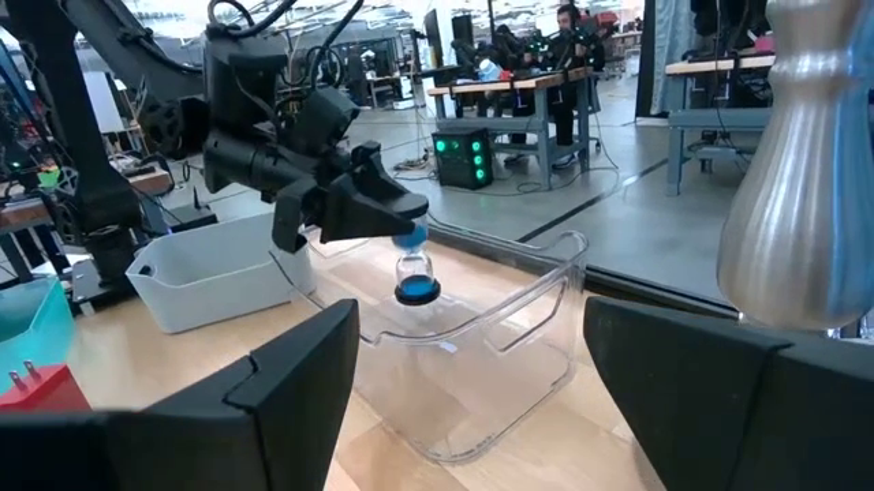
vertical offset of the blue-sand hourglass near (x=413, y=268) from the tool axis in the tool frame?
down 11.6 cm
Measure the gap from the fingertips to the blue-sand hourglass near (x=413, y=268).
roughly 31.8 cm
